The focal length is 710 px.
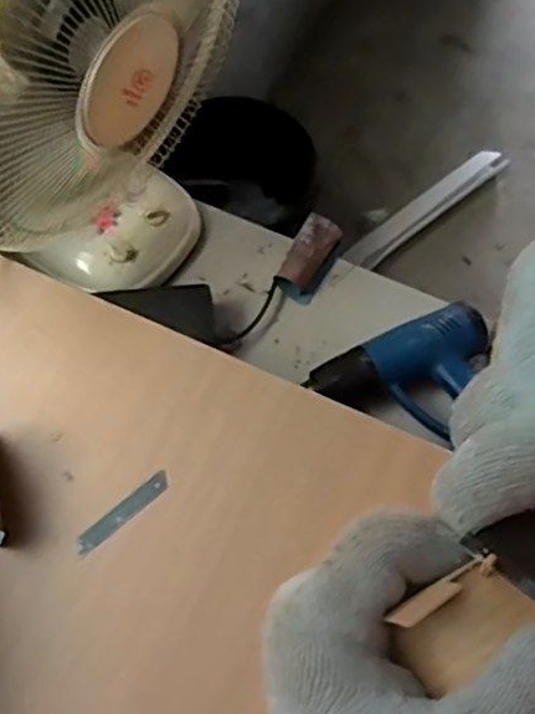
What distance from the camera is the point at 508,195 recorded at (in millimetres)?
1795

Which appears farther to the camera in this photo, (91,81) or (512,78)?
(512,78)

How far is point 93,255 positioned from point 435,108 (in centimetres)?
135.1

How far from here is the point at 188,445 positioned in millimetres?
667

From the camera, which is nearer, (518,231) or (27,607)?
(27,607)

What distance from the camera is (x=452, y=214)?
5.612 feet

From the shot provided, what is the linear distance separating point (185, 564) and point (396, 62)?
1716 mm

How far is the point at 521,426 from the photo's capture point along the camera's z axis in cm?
19.6

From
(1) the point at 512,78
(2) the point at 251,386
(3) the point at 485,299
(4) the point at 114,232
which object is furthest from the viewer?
(1) the point at 512,78

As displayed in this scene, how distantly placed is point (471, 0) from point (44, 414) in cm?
198.1

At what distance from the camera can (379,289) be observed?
3.171 ft

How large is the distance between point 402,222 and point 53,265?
0.939 m

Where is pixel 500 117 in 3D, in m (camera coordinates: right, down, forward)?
(0.628, -0.642, 1.948)

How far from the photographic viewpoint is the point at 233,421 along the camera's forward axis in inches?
26.56

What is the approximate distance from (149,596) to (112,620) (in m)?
0.037

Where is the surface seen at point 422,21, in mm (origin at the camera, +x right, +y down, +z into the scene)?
(427, -919, 2011)

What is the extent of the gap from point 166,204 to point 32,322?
31.9 centimetres

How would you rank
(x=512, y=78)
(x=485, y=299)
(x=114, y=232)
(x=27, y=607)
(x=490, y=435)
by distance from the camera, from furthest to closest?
1. (x=512, y=78)
2. (x=485, y=299)
3. (x=114, y=232)
4. (x=27, y=607)
5. (x=490, y=435)

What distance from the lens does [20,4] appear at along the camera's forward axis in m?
0.622

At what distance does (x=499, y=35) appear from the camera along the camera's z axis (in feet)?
6.739

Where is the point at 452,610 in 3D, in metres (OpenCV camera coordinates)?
(0.060, 0.082, 0.223)

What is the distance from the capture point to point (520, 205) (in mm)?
1782

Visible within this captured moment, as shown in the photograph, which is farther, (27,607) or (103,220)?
(103,220)
